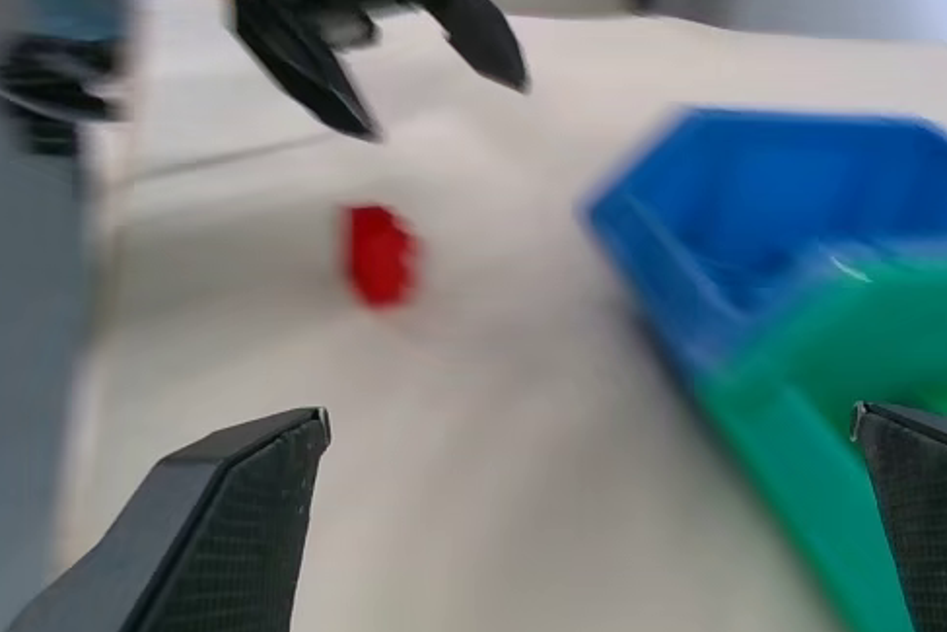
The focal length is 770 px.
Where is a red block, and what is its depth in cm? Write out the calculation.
Location: (378, 255)
Endpoints: (381, 205), (381, 310)
Size in the image = 310 - 205 = 105 px
Physical size ≈ 4.1 cm
Distance = focal length × physical size / size in the image = 770 × 4.1 / 105 = 30.1 cm
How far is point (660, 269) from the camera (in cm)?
29.4
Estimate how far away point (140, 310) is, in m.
0.29
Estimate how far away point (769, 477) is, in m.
0.23
